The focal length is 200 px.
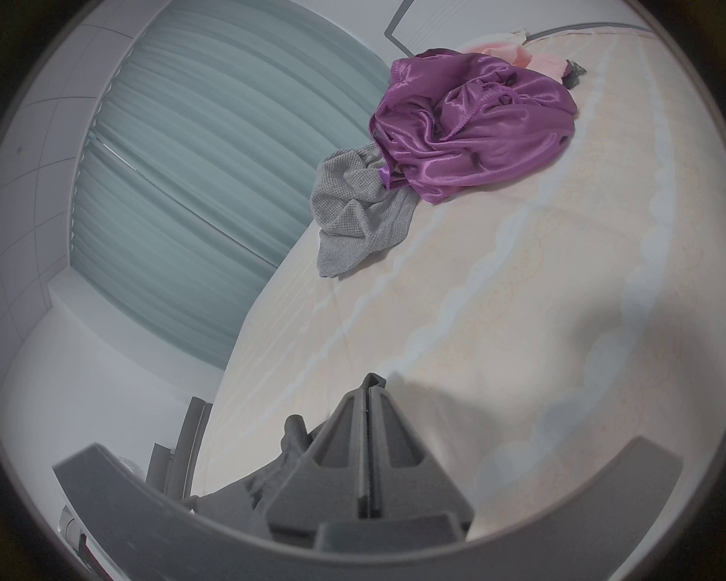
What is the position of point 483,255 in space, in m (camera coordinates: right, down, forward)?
(0.075, -0.022, 0.108)

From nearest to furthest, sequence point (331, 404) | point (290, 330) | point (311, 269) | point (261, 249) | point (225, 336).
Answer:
1. point (331, 404)
2. point (290, 330)
3. point (311, 269)
4. point (261, 249)
5. point (225, 336)

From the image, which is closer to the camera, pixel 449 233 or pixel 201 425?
pixel 449 233

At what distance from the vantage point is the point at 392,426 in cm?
6.4

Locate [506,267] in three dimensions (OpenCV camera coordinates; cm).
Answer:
(7.9, -1.3, 9.3)

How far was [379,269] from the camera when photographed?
0.193m

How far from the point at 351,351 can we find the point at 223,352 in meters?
2.474

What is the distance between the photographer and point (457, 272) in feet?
0.388

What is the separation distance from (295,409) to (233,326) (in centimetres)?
201.7

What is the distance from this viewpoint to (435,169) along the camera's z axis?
0.138 metres

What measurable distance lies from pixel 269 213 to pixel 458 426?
5.067 ft

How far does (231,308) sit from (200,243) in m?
0.662

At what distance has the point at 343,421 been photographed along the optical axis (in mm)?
68

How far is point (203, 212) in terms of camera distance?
117.6cm

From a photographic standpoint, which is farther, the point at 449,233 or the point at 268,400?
the point at 268,400

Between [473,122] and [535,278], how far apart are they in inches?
4.56

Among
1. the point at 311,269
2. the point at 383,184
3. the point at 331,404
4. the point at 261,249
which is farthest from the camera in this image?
the point at 261,249

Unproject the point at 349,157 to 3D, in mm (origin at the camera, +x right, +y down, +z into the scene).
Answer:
(-16, -164, 213)

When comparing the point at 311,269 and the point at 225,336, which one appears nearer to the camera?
the point at 311,269

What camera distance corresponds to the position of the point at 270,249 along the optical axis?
1420 mm

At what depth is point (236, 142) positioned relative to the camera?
98.9 cm

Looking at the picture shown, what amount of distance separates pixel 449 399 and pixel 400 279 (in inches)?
3.92

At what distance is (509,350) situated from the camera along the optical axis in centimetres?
7.3
